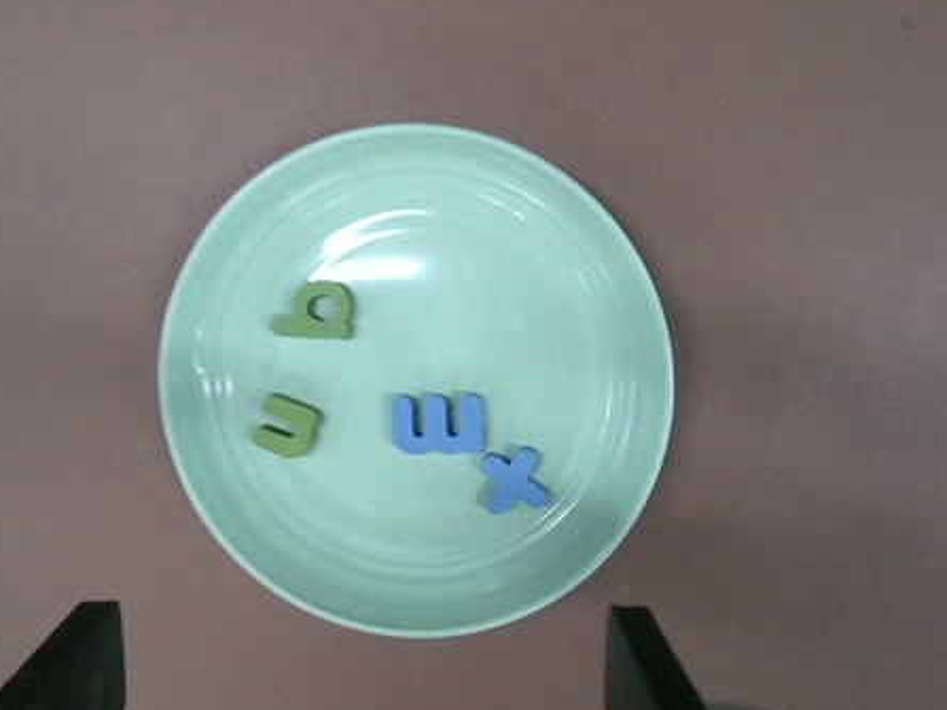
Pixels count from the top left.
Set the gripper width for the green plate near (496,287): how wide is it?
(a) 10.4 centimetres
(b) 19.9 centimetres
(b)
